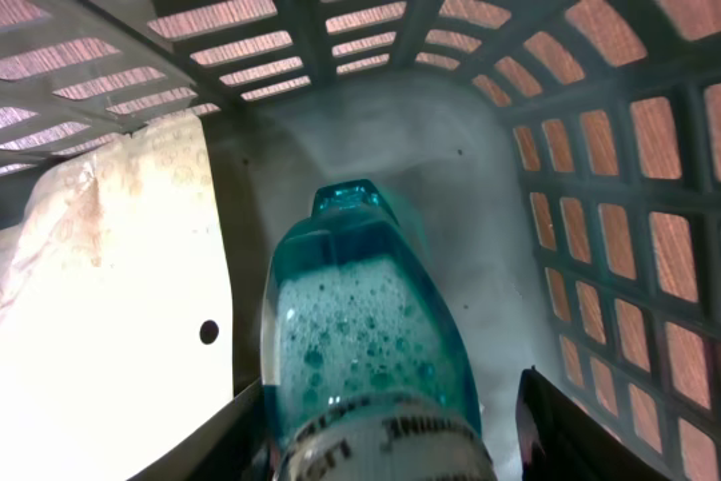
How far apart sideways are the gripper tips and the white plastic bag seen at <110, 294>, and in what direction?
a) 10 cm right b) 10 cm left
Answer: b
After going 3 cm forward, am I still short of the white plastic bag seen at <110, 294>?
a) Yes b) No
Answer: a
